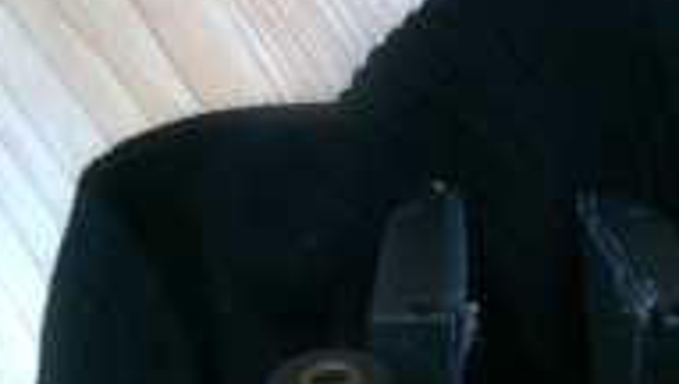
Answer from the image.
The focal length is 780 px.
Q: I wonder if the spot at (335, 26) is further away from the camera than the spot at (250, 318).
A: Yes
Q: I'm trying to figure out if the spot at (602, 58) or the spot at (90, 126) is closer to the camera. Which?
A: spot at (602, 58)
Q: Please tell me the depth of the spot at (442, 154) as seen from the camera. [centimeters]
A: 9.4
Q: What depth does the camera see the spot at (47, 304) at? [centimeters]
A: 10.4
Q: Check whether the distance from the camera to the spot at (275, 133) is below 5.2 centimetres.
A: No
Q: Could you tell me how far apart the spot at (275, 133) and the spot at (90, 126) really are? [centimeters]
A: 4.2
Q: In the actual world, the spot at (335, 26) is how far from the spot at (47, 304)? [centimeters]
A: 6.2
